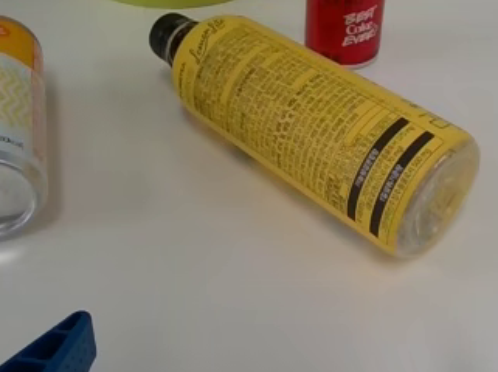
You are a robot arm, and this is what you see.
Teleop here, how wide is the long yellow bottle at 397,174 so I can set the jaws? 5.9 cm
